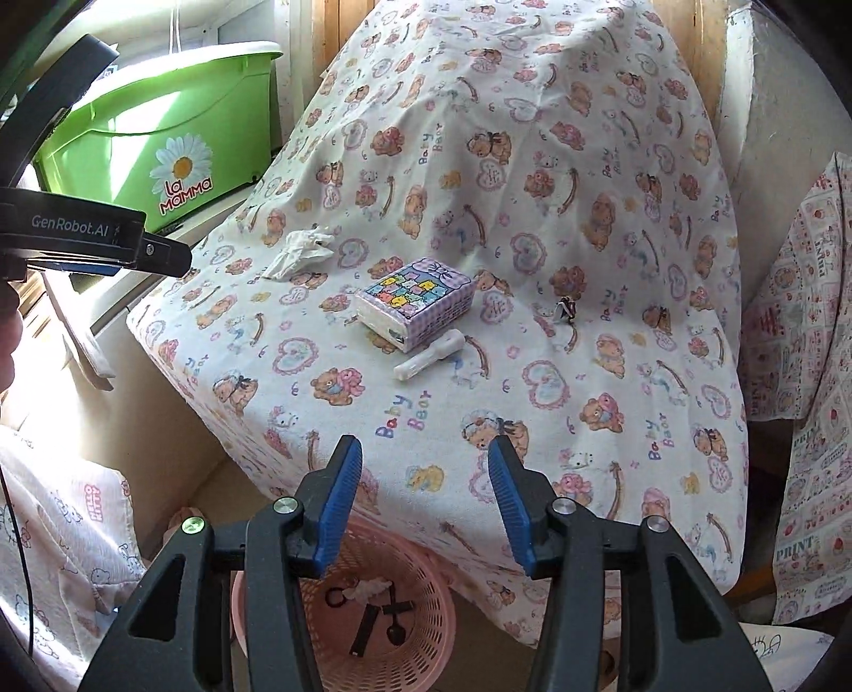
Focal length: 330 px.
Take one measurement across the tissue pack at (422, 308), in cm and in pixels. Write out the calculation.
Physical span: about 5.6 cm
Opposite edges: (391, 273), (442, 330)
Span in pixels = sqrt((442 - 391)^2 + (330 - 273)^2) = 76 px
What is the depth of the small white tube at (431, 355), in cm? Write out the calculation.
Physical span: about 5.3 cm
Opposite edges: (397, 379), (463, 334)
Span in pixels = sqrt((463 - 397)^2 + (379 - 334)^2) = 80 px
Distance = focal length * physical span / span in pixels = 330 * 5.3 / 80 = 21.9 cm
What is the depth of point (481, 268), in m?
0.259
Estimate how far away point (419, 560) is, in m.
0.300
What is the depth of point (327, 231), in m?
0.302
